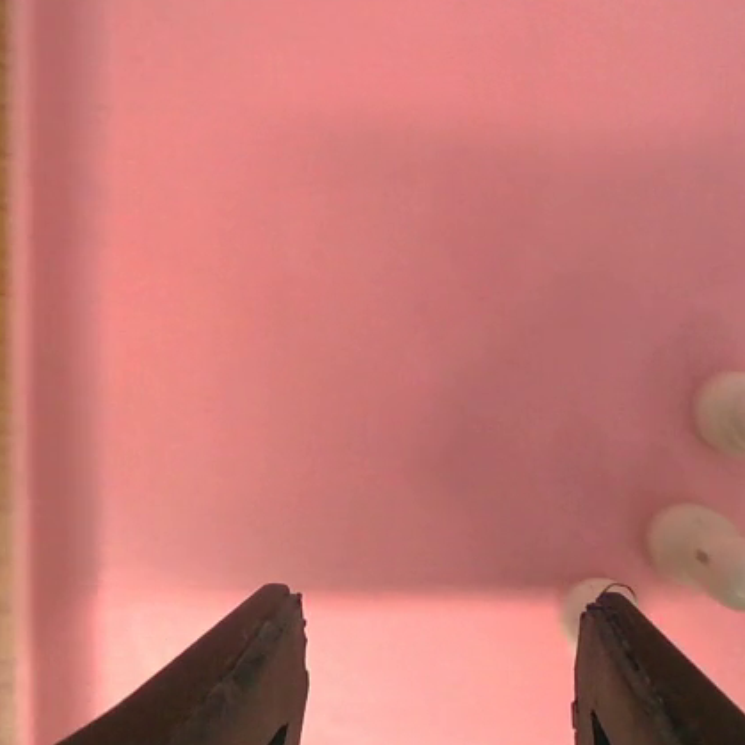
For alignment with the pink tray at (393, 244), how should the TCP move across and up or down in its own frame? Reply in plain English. Go 1.1 centimeters to the left and 3.9 centimeters up.
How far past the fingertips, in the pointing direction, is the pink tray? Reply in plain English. About 5.7 centimeters.
